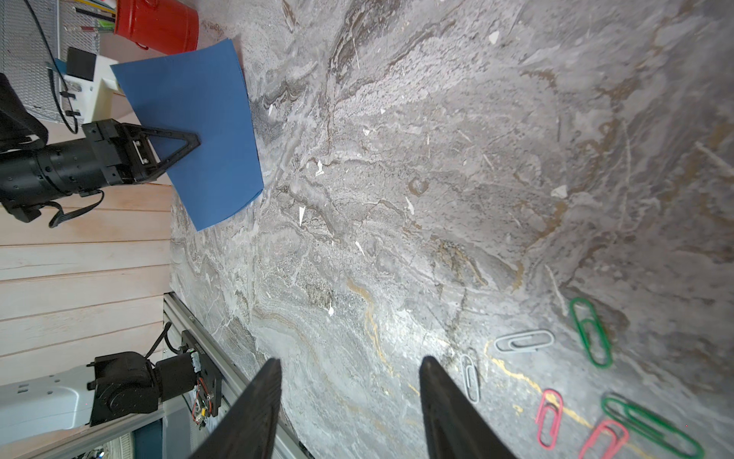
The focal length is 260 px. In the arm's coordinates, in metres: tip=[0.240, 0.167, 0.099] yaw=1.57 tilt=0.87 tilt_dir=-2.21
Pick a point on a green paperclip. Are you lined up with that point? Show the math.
Green paperclip: pixel (595, 321)
Spot straight below the gripper: (453, 315)
Gap right in the image ~ 0.064 m
Gap up in the image ~ 0.011 m, after correcting for the viewing angle (in raw pixels, the point is below the landing spot)
Image right, in the arm's axes = (cos(yaw), sin(yaw)) = (cos(1.57), sin(1.57)) = (0.001, 1.000)
Image up, in the arm's axes = (-sin(yaw), cos(yaw)) = (-1.000, 0.001)
Move = gap right * image right + gap up * image up = 0.064 * (0.001, 1.000) + 0.011 * (-1.000, 0.001) = (-0.011, 0.064) m
New position = tip + move = (0.240, 0.167) + (-0.011, 0.064) = (0.229, 0.231) m
Distance to move = sqrt((-0.011)**2 + 0.064**2) = 0.065 m
Lined up (within 0.02 m)? 0.065 >= 0.02, so no
